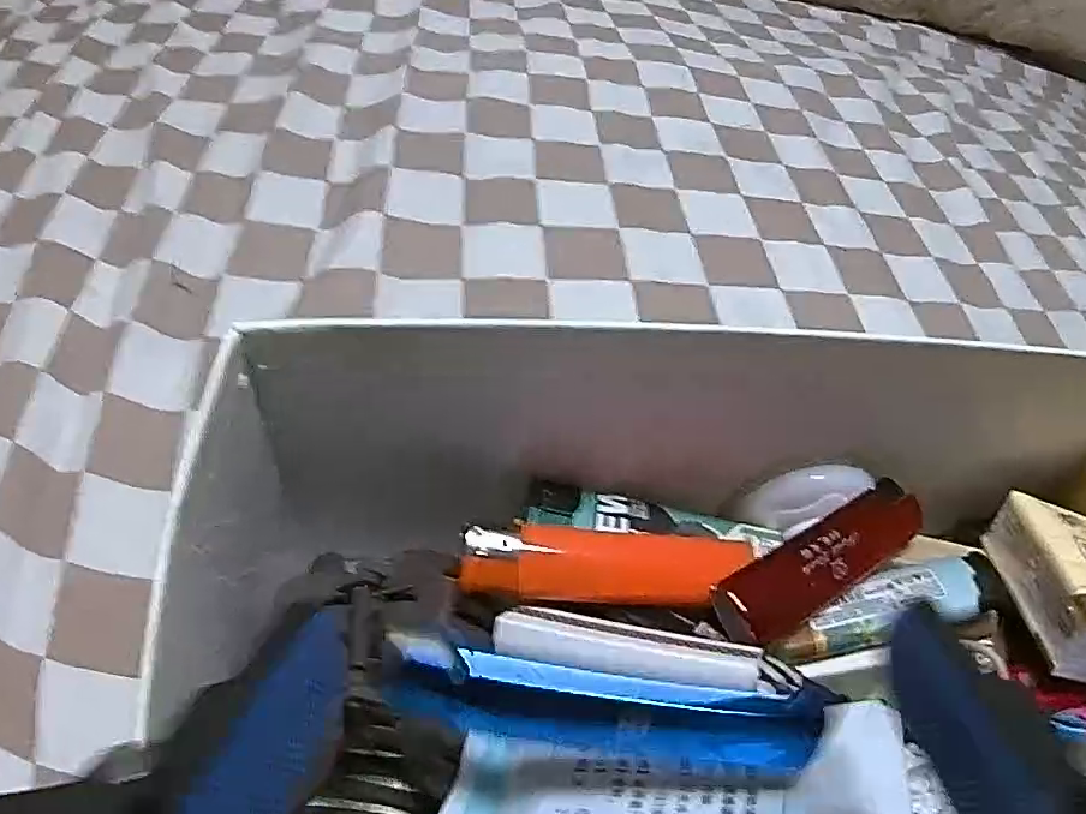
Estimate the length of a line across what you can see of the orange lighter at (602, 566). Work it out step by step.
Real size ≈ 7.3 cm
Endpoints: (462, 560), (732, 573)
Apparent size = √((732 - 462)² + (573 - 560)²) = 270 px
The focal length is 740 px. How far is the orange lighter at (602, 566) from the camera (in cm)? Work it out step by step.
Depth = focal length · real size / apparent size = 740 · 7.3 / 270 = 20.0 cm
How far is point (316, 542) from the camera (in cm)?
21.7
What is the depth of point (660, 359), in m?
0.18
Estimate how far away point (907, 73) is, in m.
0.61
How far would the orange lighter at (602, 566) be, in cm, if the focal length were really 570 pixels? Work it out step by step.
Depth = focal length · real size / apparent size = 570 · 7.3 / 270 = 15.4 cm
